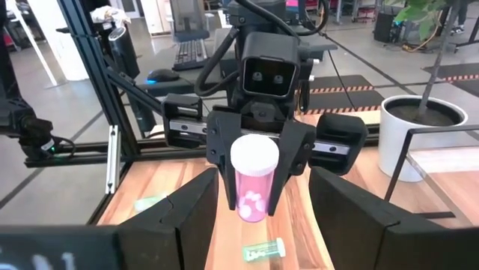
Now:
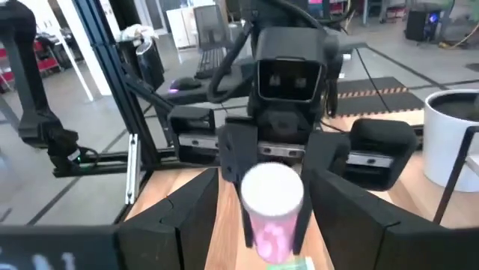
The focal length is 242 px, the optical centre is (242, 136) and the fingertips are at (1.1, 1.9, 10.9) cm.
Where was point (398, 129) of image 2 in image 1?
[355, 123]
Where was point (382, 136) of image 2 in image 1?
[342, 128]
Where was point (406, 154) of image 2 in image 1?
[359, 143]
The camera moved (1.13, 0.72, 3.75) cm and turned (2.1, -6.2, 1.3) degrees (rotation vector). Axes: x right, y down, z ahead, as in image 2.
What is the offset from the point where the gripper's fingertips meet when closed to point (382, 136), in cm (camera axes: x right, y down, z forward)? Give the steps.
Same point in image 1: (342, 128)
Lens distortion: small
With the camera's turn undone = (342, 128) rotated by (-2.1, 6.2, -1.3) degrees = (374, 134)
Shift in x = 374 − 382 = -8 px, too small to triangulate
Estimated depth ≈ 16.6 cm
Right of the camera = (x − centre x) × depth / focal length = (382 − 242) × 16.6 / 242 = 9.6 cm
Down from the camera = (y − centre y) × depth / focal length = (136 − 136) × 16.6 / 242 = 0.0 cm
Offset = (right, down, depth) − fingertips = (9.6, 0.0, 16.6) − (1.1, 1.9, 10.9) = (8.5, -1.9, 5.7) cm
Between the fingers? no
